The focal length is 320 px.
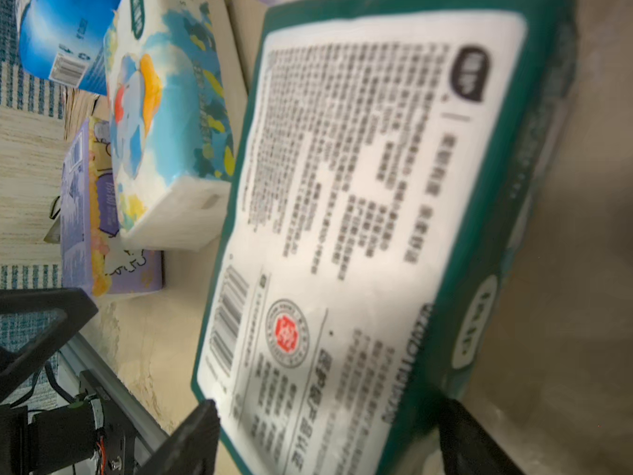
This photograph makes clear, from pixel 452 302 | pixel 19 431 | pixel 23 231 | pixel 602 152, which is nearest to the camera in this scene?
pixel 452 302

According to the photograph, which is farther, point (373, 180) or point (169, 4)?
point (169, 4)

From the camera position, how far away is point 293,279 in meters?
0.093

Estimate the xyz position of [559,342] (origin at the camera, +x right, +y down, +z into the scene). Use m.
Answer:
(0.074, 0.029, 0.092)

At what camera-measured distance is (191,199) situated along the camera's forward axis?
0.173 m

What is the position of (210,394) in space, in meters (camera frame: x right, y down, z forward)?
(-0.040, 0.056, 0.122)

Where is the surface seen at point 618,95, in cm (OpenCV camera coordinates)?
(8.5, -3.7, 8.5)

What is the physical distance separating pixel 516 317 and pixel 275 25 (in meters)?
0.117

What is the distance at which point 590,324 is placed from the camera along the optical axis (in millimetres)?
87

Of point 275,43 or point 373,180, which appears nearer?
point 373,180

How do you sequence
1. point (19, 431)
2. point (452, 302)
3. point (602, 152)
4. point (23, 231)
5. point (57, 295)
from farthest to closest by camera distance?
point (23, 231), point (19, 431), point (57, 295), point (602, 152), point (452, 302)

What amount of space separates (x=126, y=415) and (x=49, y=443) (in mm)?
82

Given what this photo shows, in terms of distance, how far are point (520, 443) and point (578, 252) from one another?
0.192 ft

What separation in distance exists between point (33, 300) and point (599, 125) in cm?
24.3

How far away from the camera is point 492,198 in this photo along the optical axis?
6.0cm

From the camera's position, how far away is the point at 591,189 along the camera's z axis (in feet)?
0.290

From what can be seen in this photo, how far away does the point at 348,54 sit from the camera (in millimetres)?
80

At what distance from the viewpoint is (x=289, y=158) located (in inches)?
3.75

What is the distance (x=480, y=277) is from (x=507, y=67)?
3.9 centimetres

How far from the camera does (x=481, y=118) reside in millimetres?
58

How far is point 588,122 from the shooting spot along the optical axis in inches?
3.52

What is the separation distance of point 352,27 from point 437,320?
2.70 inches
